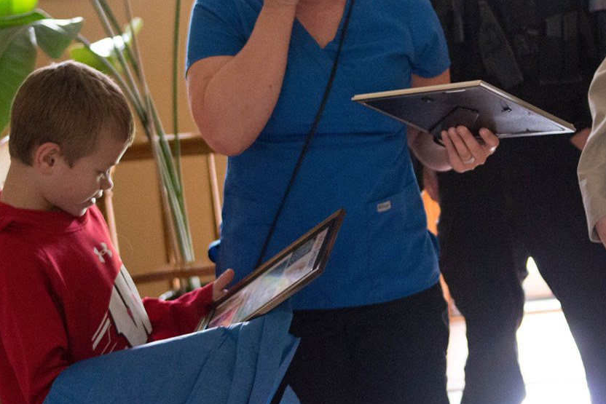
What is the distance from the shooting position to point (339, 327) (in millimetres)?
1675

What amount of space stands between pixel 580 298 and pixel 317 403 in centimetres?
85

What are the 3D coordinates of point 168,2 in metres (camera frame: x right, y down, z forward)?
(-0.53, -0.79, 4.53)

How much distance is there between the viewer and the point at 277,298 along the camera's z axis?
4.55 ft

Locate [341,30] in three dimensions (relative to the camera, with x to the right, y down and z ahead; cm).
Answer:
(6, -25, 165)

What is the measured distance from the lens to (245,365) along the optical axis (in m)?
1.49

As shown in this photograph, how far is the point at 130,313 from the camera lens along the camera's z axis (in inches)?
64.7

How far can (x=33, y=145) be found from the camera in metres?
1.56

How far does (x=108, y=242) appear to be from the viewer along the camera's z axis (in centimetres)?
173

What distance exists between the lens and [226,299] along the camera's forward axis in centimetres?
163

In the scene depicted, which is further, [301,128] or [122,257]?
[122,257]

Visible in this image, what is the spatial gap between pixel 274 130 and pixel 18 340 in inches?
18.0

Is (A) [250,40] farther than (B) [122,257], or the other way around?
(B) [122,257]

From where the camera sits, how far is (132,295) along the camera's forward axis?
5.58 feet

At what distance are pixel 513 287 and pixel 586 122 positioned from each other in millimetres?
424

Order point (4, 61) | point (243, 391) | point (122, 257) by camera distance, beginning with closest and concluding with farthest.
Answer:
point (243, 391)
point (4, 61)
point (122, 257)

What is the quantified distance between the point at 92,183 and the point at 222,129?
0.63 feet

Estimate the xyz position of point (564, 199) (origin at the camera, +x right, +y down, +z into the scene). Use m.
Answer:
(0.54, -0.01, 2.31)

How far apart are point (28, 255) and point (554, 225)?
1182 millimetres

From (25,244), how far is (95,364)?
7.2 inches

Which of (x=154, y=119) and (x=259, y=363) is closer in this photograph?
(x=259, y=363)

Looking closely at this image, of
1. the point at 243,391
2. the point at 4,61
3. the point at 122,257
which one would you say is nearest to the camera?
the point at 243,391

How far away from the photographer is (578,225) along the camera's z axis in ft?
7.54
